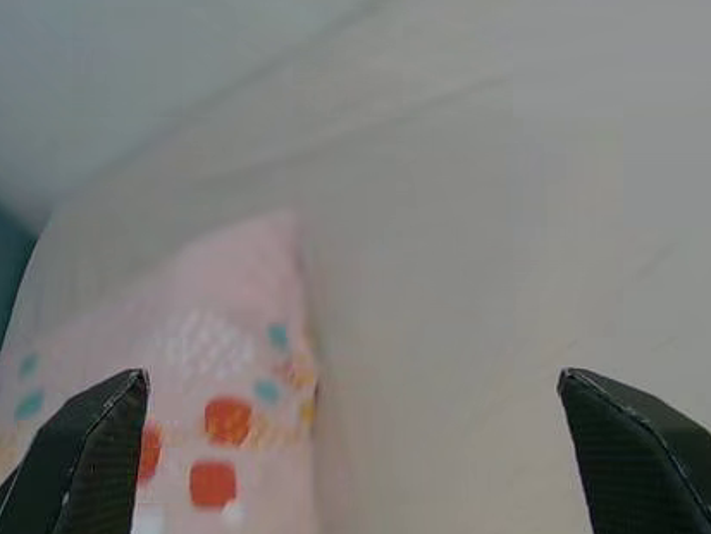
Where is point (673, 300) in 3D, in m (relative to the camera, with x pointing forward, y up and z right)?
(0.373, -0.018, 0.163)

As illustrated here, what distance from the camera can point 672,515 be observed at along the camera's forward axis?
0.271 ft

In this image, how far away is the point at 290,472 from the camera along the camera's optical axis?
372 mm

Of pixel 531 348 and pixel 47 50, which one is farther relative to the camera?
pixel 47 50

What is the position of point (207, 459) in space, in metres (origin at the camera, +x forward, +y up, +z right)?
(0.347, -0.098, -0.075)

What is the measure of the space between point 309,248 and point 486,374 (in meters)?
0.22

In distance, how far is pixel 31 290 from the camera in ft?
2.64

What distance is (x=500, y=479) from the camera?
1.153ft

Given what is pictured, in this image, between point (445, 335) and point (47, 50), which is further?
point (47, 50)

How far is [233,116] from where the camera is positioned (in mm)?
834

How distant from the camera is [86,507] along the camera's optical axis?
3.14 inches

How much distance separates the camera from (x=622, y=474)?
0.10 metres

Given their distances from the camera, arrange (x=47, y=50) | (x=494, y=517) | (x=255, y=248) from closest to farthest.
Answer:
(x=494, y=517) < (x=255, y=248) < (x=47, y=50)

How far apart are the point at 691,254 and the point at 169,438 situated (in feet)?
0.96

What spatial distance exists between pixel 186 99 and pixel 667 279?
63.3 cm

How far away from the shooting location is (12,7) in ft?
2.53

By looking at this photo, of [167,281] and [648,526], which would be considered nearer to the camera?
[648,526]

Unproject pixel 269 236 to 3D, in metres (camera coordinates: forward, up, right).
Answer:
(0.537, 0.023, -0.067)

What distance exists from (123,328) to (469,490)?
0.745ft

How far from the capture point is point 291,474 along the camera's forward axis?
14.64 inches

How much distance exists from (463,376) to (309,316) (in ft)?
0.47

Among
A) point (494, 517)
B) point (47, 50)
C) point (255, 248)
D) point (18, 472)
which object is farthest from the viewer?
point (47, 50)

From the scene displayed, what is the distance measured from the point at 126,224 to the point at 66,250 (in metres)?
0.10
